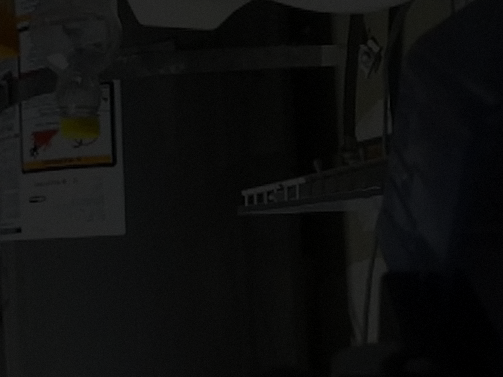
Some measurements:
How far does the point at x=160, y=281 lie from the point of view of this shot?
Roughly 1205 mm.
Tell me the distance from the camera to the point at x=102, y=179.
Roughly 1179 mm.
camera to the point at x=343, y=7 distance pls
Roughly 723 mm.
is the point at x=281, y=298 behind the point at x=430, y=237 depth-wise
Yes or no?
Yes.
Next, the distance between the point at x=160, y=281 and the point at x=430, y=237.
Roughly 1067 mm.
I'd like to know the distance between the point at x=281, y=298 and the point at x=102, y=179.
Roughly 339 mm.
